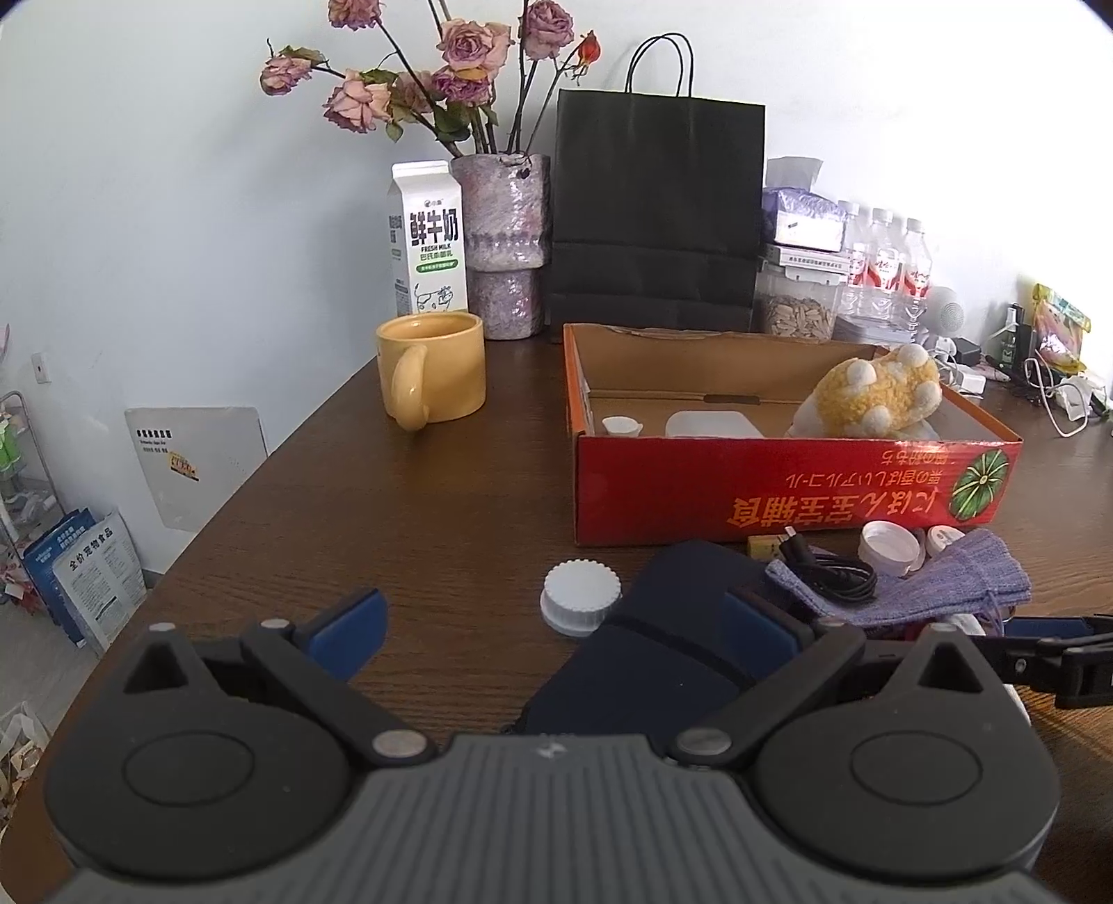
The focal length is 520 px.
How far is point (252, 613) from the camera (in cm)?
24.2
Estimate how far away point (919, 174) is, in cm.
56.5
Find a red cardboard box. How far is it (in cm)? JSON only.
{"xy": [654, 487], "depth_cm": 27.1}
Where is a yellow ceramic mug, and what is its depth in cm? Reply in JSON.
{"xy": [430, 356], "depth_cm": 40.7}
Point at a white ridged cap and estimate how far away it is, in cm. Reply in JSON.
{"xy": [581, 591], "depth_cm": 24.2}
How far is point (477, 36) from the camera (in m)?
0.382
